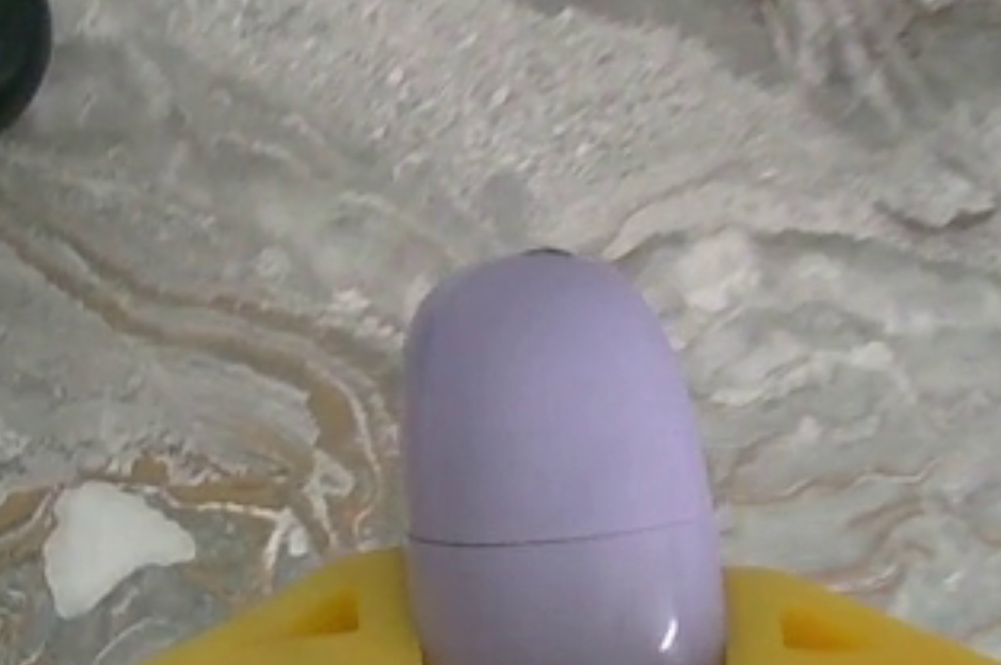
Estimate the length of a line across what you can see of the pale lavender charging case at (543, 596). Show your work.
Physical size ≈ 1.9 cm
Edge pixels: (412, 602), (725, 588)
Apparent size = sqrt((725 - 412)^2 + (602 - 588)^2) = 313 px
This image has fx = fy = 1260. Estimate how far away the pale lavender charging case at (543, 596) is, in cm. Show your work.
Depth = focal length * physical size / apparent size = 1260 * 1.9 / 313 = 7.6 cm
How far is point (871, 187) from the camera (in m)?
0.300
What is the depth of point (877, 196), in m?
0.300
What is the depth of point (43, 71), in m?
0.201
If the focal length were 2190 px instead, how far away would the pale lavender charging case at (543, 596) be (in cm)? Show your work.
Depth = focal length * physical size / apparent size = 2190 * 1.9 / 313 = 13.3 cm
